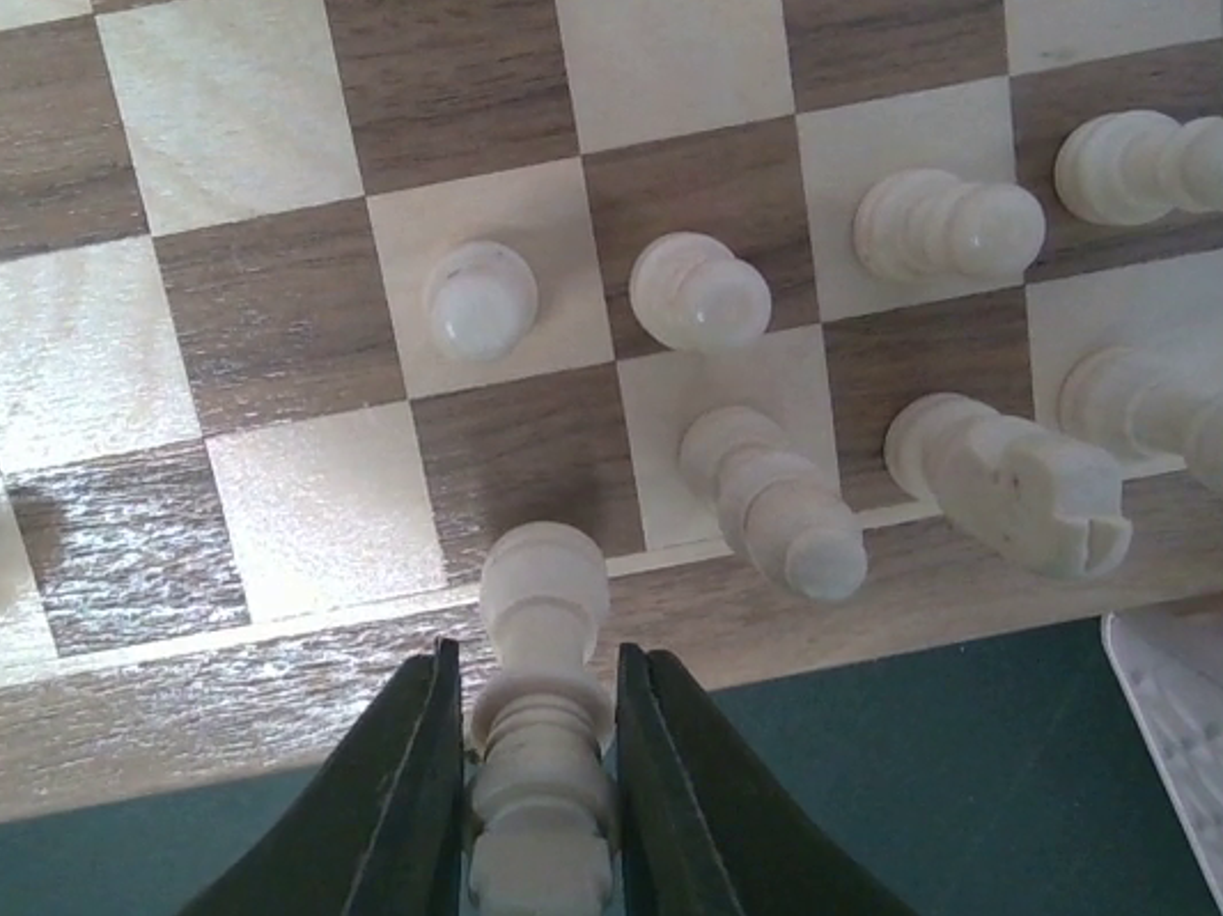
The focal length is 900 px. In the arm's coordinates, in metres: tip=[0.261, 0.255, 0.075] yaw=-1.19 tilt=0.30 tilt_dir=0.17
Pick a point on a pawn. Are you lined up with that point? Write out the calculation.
Pawn: pixel (928, 223)
Where the gripper would land: (539, 698)
Gap right in the picture ≈ 0.050 m
Gap up in the picture ≈ 0.050 m
Picture right, in the arm's axes = (cos(yaw), sin(yaw)) = (cos(-1.19), sin(-1.19)) = (0.372, -0.928)
Picture up, in the arm's axes = (-sin(yaw), cos(yaw)) = (0.928, 0.372)
Move = gap right × picture right + gap up × picture up = 0.050 × (0.372, -0.928) + 0.050 × (0.928, 0.372) = (0.065, -0.028) m
Goal = tip + move = (0.261, 0.255) + (0.065, -0.028) = (0.326, 0.227) m
Distance to move = √(0.065² + (-0.028)²) = 0.071 m
Lined up (within 0.02 m)? 0.071 ≥ 0.02, so no
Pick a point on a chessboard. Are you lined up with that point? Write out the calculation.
Chessboard: pixel (118, 233)
Where the gripper would land: (539, 698)
Gap right in the picture ≈ -0.055 m
Gap up in the picture ≈ 0.050 m
Picture right, in the arm's axes = (cos(yaw), sin(yaw)) = (cos(-1.19), sin(-1.19)) = (0.372, -0.928)
Picture up, in the arm's axes = (-sin(yaw), cos(yaw)) = (0.928, 0.372)
Move = gap right × picture right + gap up × picture up = -0.055 × (0.372, -0.928) + 0.050 × (0.928, 0.372) = (0.026, 0.070) m
Goal = tip + move = (0.261, 0.255) + (0.026, 0.070) = (0.287, 0.325) m
Distance to move = √(0.026² + 0.070²) = 0.075 m
Lined up (within 0.02 m)? 0.075 ≥ 0.02, so no
